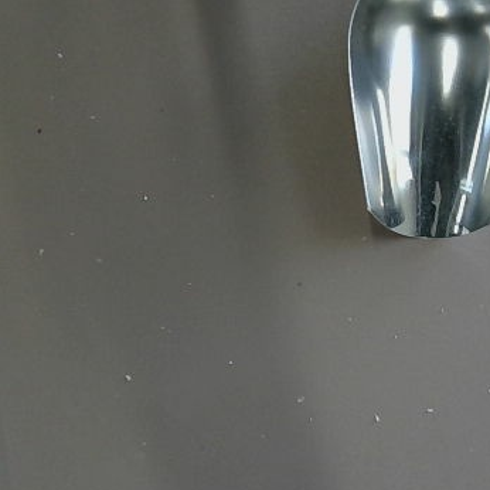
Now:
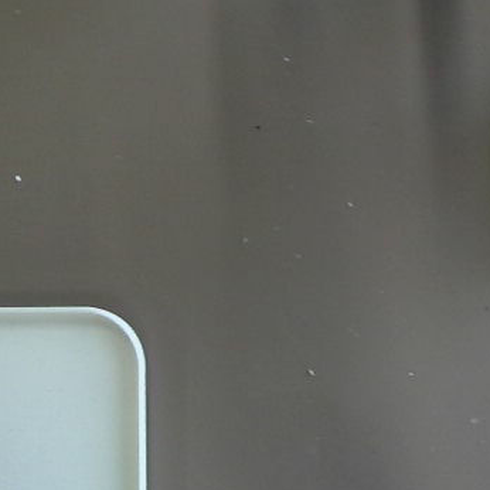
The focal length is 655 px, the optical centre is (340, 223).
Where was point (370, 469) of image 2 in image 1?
[203, 466]
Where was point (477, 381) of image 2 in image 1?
[300, 359]
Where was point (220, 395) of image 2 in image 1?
[37, 414]
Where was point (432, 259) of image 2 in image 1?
[239, 241]
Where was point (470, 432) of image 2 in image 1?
[300, 412]
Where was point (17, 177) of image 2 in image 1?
out of view
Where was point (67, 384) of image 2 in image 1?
out of view
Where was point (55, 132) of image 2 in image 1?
out of view
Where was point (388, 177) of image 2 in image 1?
[182, 162]
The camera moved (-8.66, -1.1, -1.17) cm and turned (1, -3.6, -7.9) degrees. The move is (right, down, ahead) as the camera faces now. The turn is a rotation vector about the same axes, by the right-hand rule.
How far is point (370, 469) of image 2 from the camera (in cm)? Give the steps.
In image 1: (203, 466)
Lens distortion: small
Corrected for the turn = (203, 466) rotated by (-1, 3.6, 7.9) degrees = (212, 458)
Parallax in x = 212 - 370 = -158 px
Pixels from centre = 212 - 340 = -128 px
Depth = (focal length · move right - pixels from centre · move ahead) / parallax = (655 · (-8.66) - (-128) · (-1.17)) / (-158) = (-5672.3 - 149.76) / (-158) = -5822.06 / (-158) = 36.8 cm
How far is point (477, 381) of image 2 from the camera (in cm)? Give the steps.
In image 1: (300, 359)
Lens distortion: small
Corrected for the turn = (300, 359) rotated by (-1, 3.6, 7.9) degrees = (322, 367)
Parallax in x = 322 - 477 = -155 px
Pixels from centre = 322 - 340 = -18 px
Depth = (focal length · move right - pixels from centre · move ahead) / parallax = (655 · (-8.66) - (-18) · (-1.17)) / (-155) = (-5672.3 - 21.06) / (-155) = -5693.36 / (-155) = 36.7 cm
